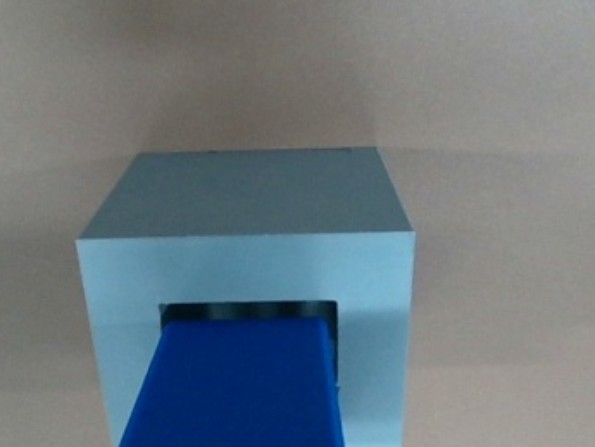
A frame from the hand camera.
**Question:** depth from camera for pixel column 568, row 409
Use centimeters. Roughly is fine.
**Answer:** 30

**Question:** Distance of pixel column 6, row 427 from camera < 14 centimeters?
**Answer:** No.

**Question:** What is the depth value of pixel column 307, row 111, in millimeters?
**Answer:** 244

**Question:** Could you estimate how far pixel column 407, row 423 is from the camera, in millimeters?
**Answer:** 297

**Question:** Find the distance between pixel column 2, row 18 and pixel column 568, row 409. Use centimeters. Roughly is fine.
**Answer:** 28

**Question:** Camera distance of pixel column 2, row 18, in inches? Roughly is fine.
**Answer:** 9

